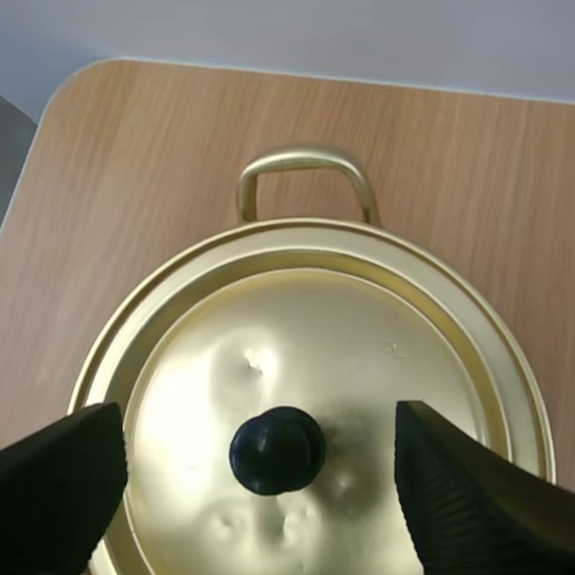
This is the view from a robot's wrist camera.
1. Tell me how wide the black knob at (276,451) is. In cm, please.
About 3 cm across.
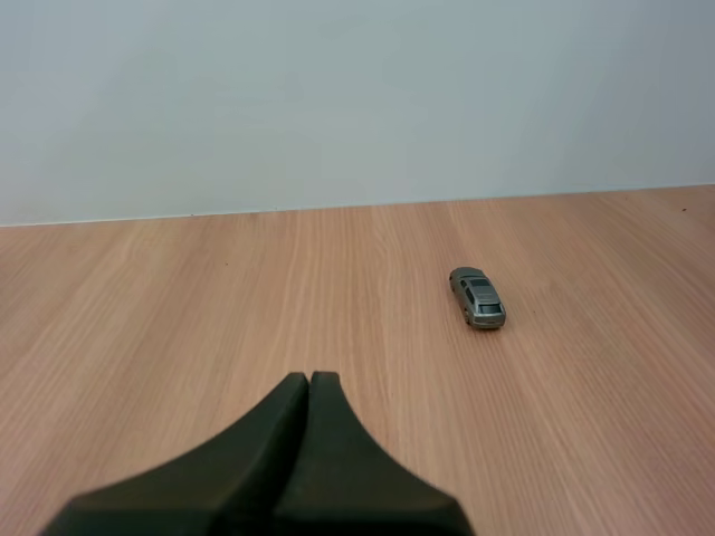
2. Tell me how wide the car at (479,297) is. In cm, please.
About 3 cm across.
